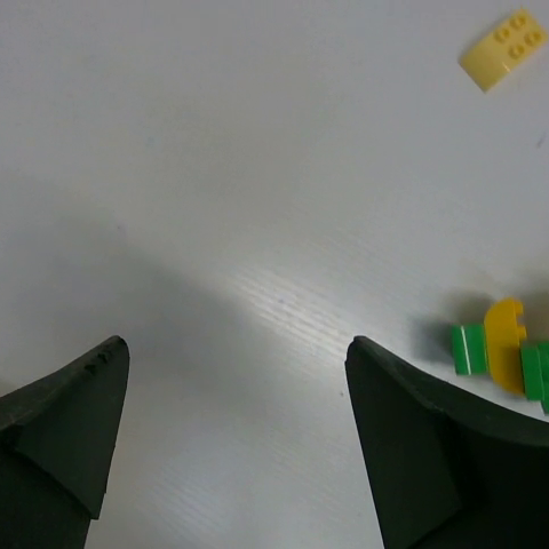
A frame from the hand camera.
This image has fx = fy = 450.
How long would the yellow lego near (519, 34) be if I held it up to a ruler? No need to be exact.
62mm
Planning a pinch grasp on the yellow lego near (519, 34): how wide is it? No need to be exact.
32mm
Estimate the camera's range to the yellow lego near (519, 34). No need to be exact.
337mm
